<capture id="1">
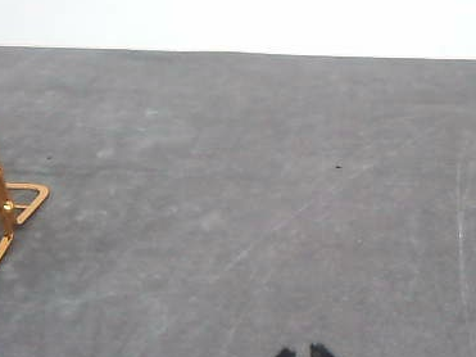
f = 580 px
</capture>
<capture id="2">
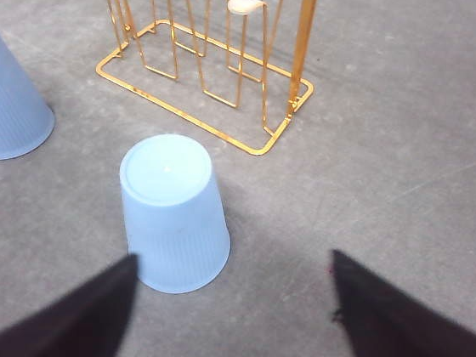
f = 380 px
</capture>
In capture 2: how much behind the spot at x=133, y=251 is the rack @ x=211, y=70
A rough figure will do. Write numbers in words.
seven inches
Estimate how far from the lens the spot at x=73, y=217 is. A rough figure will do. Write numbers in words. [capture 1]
sixteen inches
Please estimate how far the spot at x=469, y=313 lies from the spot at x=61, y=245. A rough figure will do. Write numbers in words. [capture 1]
ten inches
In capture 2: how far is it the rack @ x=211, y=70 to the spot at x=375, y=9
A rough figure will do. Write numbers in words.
eleven inches
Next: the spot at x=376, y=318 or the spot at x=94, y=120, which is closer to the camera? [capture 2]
the spot at x=376, y=318
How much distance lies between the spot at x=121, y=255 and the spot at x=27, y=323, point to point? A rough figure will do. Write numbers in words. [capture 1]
three inches
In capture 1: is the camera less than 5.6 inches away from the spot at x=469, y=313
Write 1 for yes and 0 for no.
0
